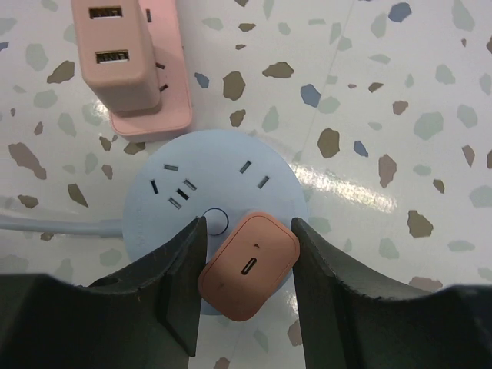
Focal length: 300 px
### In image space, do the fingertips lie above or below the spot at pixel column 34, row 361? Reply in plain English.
The fingertips appear above the spot at pixel column 34, row 361 in the picture.

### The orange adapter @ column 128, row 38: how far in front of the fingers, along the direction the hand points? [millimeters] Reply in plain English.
Projected onto the approach axis, the distance from the fingertips to the orange adapter @ column 128, row 38 comes to 40 millimeters.

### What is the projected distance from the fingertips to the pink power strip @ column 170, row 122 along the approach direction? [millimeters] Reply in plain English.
The approach depth from the fingertips to the pink power strip @ column 170, row 122 is about 51 millimeters.

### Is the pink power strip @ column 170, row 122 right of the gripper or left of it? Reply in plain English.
Measured against the claw, the pink power strip @ column 170, row 122 lies left.

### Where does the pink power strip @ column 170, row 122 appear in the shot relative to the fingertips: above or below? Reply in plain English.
In the shot, the pink power strip @ column 170, row 122 is above the fingertips.

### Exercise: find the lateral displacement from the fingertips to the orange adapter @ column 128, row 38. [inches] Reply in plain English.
Taken left-right from the claw, the orange adapter @ column 128, row 38 is located 1.9 inches to the left.

